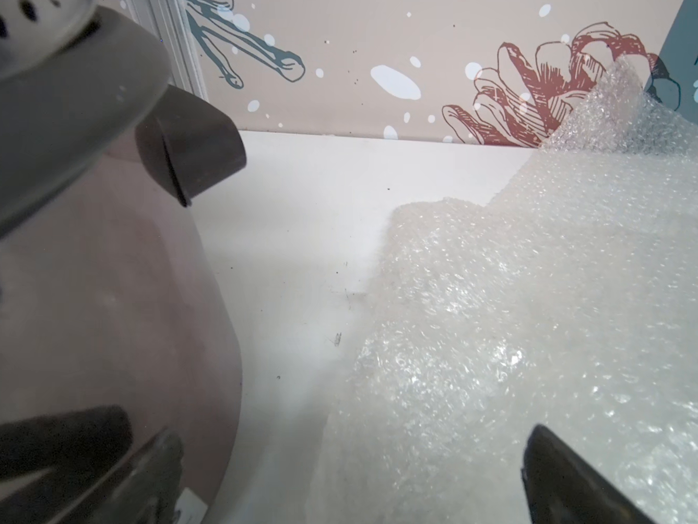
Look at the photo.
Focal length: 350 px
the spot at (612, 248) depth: 28 centimeters.
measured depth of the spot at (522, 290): 25 centimeters.
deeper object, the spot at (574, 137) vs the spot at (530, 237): The spot at (574, 137).
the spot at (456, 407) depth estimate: 20 centimeters.
